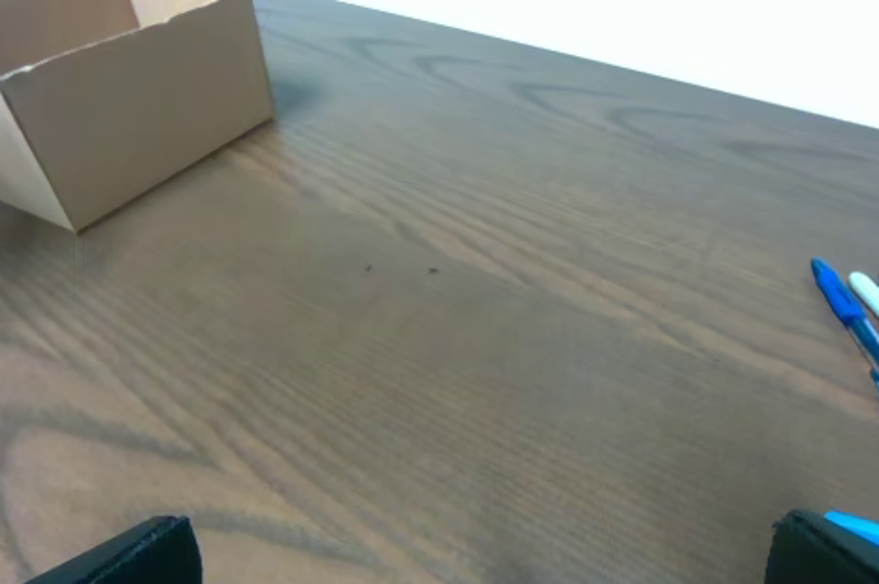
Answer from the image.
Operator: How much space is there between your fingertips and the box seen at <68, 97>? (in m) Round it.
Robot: 0.38 m in a straight line.
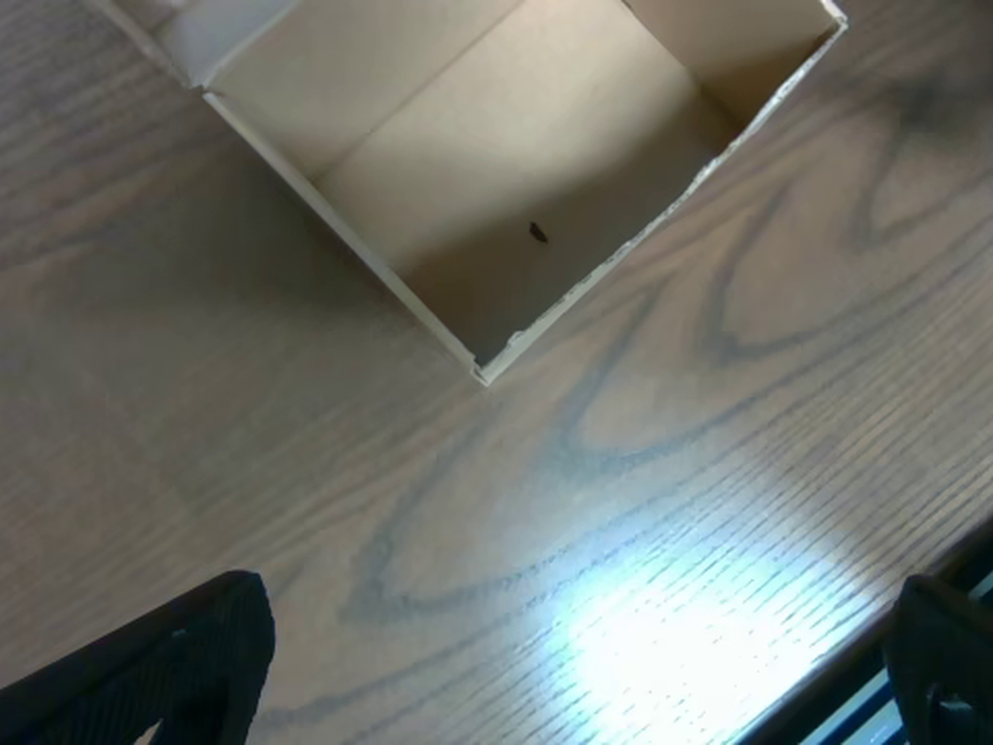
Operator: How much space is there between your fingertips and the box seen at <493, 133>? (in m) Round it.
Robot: 0.29 m in a straight line.
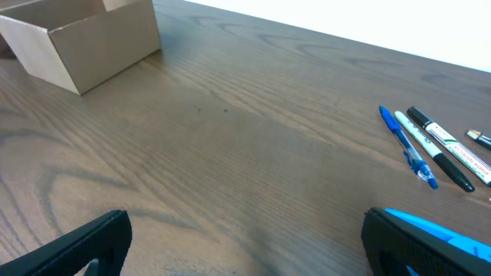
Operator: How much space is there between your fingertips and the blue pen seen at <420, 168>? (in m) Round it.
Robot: 0.28 m in a straight line.
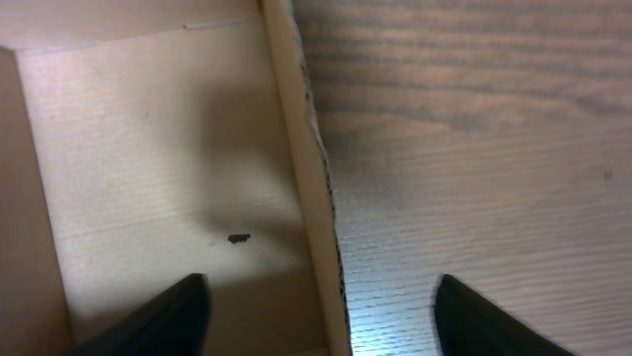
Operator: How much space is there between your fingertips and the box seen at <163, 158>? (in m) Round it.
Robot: 0.12 m in a straight line.
